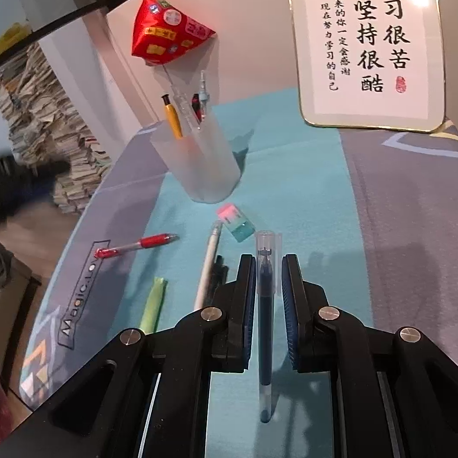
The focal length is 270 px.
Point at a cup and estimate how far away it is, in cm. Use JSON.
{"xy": [201, 160], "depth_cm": 26.6}
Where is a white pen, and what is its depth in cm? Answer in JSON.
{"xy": [206, 273], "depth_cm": 23.4}
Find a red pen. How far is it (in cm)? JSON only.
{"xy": [162, 238], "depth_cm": 28.3}
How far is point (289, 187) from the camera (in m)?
0.29
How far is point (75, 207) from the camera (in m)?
1.34
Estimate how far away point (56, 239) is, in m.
1.33
